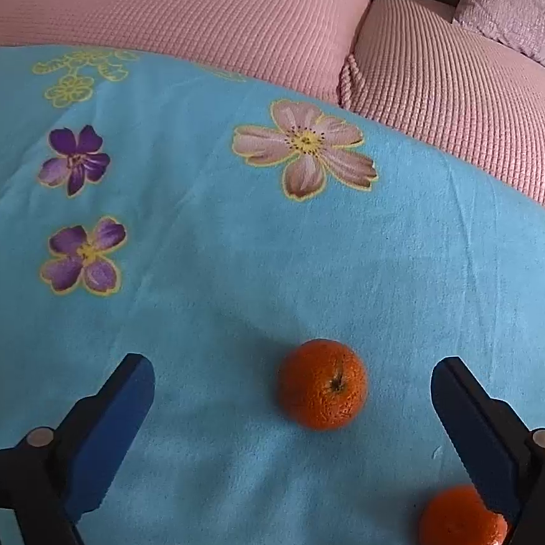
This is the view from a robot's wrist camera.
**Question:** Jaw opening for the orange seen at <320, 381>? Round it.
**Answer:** 3 cm.

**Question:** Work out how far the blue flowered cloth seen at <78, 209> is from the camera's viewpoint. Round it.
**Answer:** 17 cm.

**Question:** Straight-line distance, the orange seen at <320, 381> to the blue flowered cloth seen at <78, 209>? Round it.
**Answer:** 14 cm.

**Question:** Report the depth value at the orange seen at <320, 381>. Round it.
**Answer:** 14 cm.

